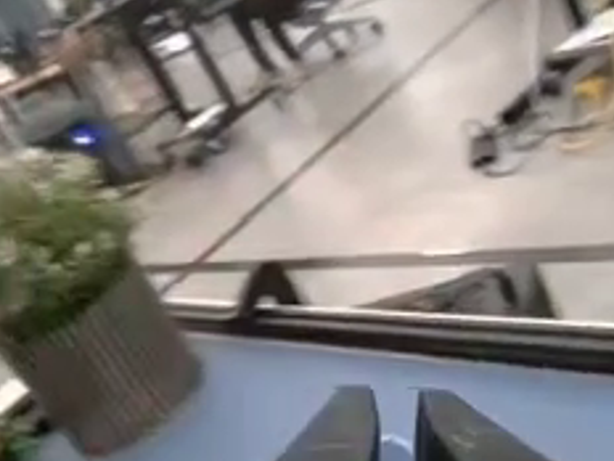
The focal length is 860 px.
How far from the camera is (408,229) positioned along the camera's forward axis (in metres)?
3.008

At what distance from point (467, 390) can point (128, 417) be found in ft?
0.931

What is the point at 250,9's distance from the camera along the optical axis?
492.8 centimetres

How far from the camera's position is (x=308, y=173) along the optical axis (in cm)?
408.9

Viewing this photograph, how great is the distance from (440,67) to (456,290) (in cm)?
344.5

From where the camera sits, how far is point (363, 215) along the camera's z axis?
3316 millimetres

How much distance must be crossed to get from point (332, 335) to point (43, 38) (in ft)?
15.038

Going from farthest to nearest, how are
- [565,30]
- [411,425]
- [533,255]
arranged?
[565,30]
[533,255]
[411,425]

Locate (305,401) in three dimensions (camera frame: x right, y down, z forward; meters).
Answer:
(-0.001, 0.122, 0.608)

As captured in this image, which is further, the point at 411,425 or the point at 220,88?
the point at 220,88

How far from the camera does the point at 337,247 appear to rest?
3.161 metres

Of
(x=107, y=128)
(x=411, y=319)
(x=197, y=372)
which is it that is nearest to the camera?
(x=411, y=319)

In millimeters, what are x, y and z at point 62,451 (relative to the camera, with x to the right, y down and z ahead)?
(-211, 191, 729)

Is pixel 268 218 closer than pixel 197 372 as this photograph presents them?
No

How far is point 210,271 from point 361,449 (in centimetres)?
341.9

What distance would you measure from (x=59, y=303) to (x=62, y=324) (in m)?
0.019

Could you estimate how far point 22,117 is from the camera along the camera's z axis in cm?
484.1

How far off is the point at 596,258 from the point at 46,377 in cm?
191.4

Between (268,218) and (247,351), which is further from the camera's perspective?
(268,218)

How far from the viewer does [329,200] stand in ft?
11.860

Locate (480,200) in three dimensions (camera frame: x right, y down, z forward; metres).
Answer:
(0.595, -0.101, 2.955)

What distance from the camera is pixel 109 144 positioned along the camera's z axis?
4.876 m

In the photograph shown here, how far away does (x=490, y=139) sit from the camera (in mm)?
3328
